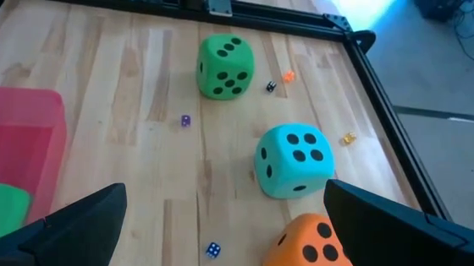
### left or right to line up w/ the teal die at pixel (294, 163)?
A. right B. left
A

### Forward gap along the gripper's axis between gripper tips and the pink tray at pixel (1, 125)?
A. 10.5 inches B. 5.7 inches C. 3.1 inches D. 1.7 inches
A

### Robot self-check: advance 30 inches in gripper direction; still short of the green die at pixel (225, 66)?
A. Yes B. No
B

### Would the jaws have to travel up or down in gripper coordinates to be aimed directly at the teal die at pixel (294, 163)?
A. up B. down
B

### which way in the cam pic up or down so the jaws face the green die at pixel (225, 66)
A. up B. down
A

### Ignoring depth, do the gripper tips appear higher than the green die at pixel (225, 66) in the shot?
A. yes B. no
B

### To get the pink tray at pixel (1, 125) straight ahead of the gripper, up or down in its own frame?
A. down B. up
A

